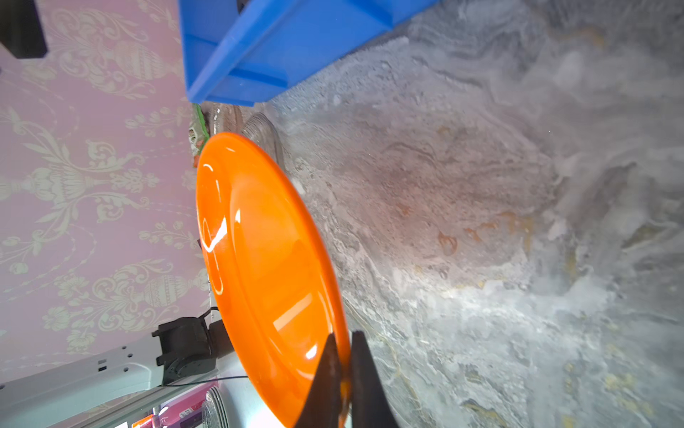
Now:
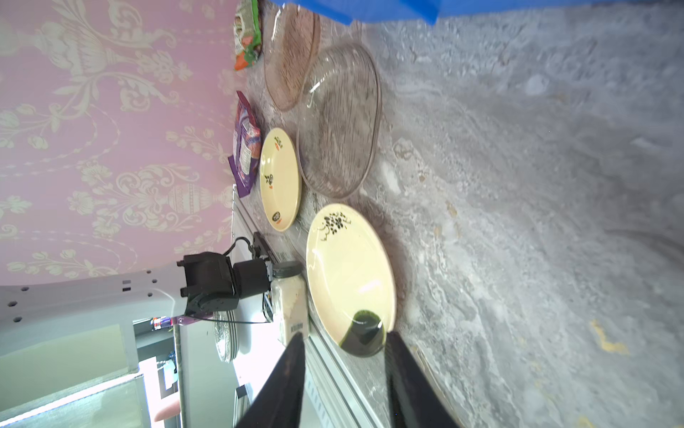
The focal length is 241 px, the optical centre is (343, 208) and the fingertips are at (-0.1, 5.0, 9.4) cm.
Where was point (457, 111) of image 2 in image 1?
[315, 128]
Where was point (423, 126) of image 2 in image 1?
[303, 145]
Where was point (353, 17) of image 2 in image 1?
[253, 101]
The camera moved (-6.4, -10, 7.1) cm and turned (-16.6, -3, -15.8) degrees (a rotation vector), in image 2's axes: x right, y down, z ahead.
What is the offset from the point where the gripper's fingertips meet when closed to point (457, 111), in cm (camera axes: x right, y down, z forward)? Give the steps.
In image 1: (315, 128)
Lens distortion: small
Without the rotation = (315, 128) rotated by (16.6, 3, 15.8) degrees = (361, 37)
Shift in x = 361 - 457 = -96 px
Pixels from centre = 361 - 343 = 18 px
Depth = (focal length · move right - pixels from centre · move ahead) / shift = (241 · (-6.4) - 18 · 7.1) / (-96) = (-1542.4 - 127.8) / (-96) = -1670.2 / (-96) = 17.4 cm
Right of the camera ≈ 8.2 cm
Down from the camera ≈ -6.6 cm
From the fingertips = (right, down, depth) - fingertips = (8.2, -6.6, 17.4) - (-0.1, 5.0, 9.4) = (8.3, -11.6, 8.0) cm
Would the fingertips close on that exact spot? no
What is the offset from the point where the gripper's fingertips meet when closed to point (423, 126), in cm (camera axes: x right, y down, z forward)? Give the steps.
In image 1: (303, 145)
Lens distortion: small
Without the rotation = (303, 145) rotated by (16.6, 3, 15.8) degrees = (343, 55)
Shift in x = 343 - 423 = -80 px
Pixels from centre = 343 - 343 = 0 px
Depth = (focal length · move right - pixels from centre · move ahead) / shift = (241 · (-6.4) - 0 · 7.1) / (-80) = (-1542.4 - 0) / (-80) = -1542.4 / (-80) = 19.3 cm
Right of the camera ≈ 6.3 cm
Down from the camera ≈ -6.2 cm
From the fingertips = (right, down, depth) - fingertips = (6.3, -6.2, 19.3) - (-0.1, 5.0, 9.4) = (6.4, -11.2, 9.9) cm
Would the fingertips close on that exact spot? no
